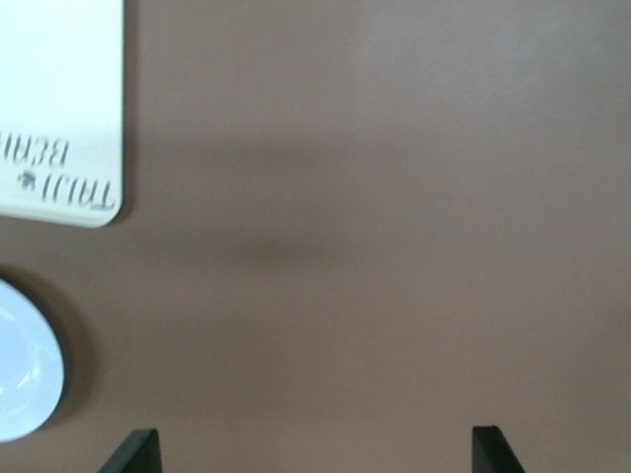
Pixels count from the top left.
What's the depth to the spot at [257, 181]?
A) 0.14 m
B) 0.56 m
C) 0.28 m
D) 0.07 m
B)
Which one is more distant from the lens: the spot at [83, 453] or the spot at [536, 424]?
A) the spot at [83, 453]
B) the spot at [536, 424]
A)
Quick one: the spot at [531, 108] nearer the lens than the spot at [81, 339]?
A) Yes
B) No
A)
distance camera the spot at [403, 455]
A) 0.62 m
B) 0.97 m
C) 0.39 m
A)
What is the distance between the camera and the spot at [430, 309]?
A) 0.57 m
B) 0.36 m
A)
